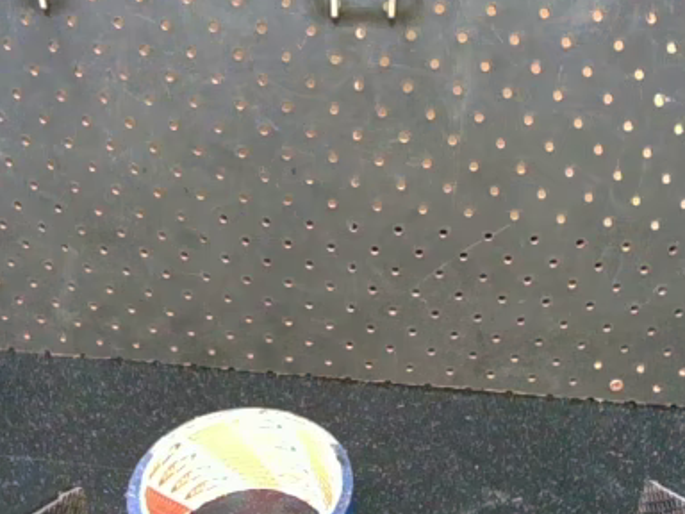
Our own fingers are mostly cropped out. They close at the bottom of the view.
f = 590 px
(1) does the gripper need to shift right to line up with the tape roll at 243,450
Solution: no
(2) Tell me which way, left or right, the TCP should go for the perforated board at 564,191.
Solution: Right, no doubt.
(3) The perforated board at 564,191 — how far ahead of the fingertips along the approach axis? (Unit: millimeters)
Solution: Around 236 millimeters to go.
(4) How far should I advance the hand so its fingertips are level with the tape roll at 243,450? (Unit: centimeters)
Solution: 13.9 centimeters along the approach axis.
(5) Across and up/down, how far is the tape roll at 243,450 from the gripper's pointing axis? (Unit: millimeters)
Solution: It's 60 millimeters left and 114 millimeters down in the gripper's frame.
